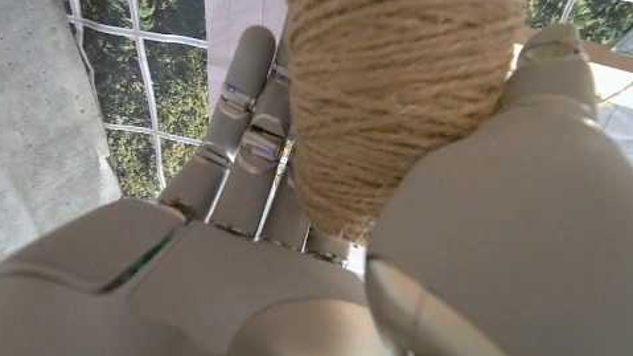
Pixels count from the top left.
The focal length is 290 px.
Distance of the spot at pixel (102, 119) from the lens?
Around 64.5 cm.
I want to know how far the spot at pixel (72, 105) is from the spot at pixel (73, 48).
About 12.9 cm, straight-line.
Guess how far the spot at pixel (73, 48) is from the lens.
Looks like 58.3 cm.
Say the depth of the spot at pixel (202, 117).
About 62.5 cm.
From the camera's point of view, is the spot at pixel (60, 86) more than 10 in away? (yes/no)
yes
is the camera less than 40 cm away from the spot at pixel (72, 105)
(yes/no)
no
